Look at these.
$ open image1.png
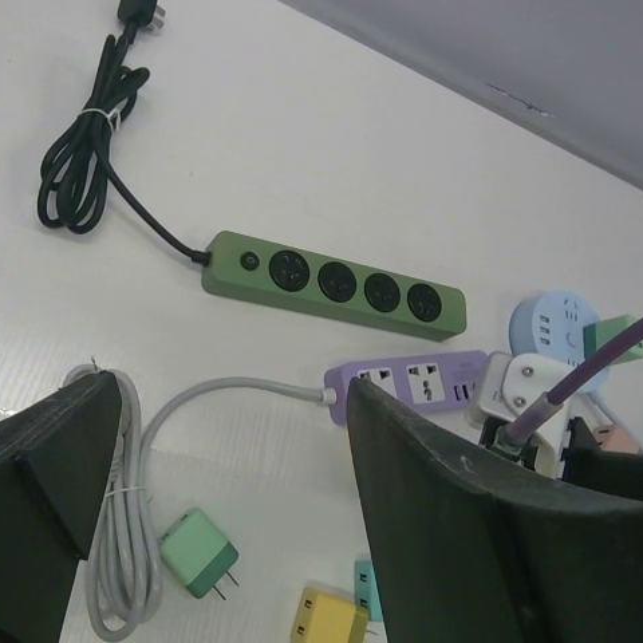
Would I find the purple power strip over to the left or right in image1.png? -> Right
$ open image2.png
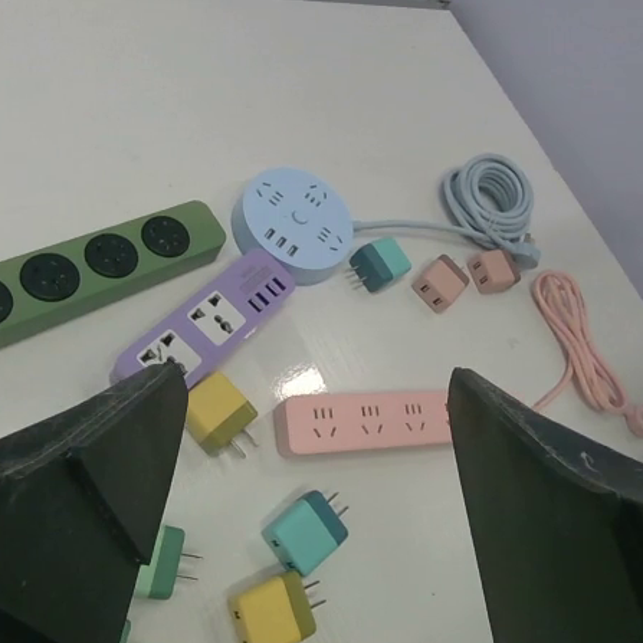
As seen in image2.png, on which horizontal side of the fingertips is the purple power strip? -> Left
